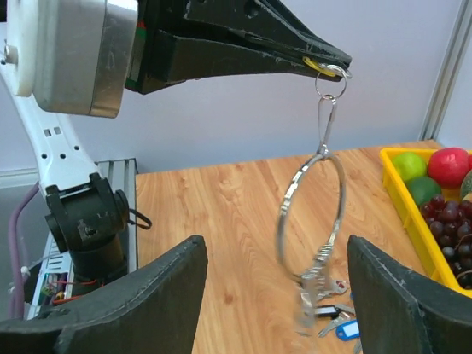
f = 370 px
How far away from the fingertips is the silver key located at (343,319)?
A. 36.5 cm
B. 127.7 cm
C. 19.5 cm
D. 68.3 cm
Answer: A
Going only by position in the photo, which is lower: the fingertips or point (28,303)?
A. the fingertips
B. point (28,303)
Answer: B
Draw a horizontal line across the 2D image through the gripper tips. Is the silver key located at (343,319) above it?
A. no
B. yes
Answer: A
